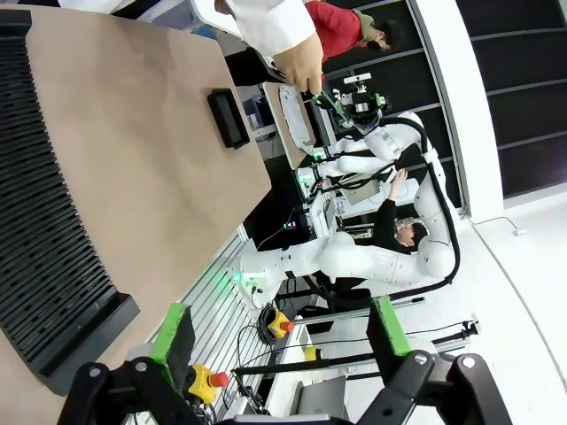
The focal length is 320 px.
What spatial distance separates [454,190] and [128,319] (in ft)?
17.726

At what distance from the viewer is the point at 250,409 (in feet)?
2.650

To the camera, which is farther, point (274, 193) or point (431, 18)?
point (431, 18)

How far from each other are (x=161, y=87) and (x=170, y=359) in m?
0.701

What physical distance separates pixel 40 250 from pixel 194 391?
51.4 centimetres

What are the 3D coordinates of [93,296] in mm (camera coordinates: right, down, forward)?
(-253, 105, 369)

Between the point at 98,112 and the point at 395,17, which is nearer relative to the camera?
the point at 98,112

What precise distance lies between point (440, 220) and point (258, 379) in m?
0.802

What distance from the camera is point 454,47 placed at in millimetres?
3603

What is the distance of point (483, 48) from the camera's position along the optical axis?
3.592m

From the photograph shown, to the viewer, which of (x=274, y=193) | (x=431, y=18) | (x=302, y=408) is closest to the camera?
(x=302, y=408)

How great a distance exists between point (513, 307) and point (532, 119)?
10.305 ft

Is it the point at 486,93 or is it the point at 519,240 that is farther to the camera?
the point at 486,93

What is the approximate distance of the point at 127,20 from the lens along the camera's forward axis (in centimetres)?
56.2

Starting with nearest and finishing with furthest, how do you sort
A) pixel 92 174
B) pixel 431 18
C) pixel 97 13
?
pixel 92 174 < pixel 97 13 < pixel 431 18

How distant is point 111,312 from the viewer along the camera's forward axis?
37.0 centimetres

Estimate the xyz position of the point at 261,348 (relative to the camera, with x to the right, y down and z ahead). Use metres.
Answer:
(-0.076, 0.477, 1.104)

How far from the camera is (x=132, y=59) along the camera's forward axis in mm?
574

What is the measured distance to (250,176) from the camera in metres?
1.036

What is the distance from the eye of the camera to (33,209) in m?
0.309

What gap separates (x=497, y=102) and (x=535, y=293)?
290.5cm

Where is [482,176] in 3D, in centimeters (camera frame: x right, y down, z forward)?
(307.5, -62.9, 425.9)

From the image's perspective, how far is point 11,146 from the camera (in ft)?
0.933
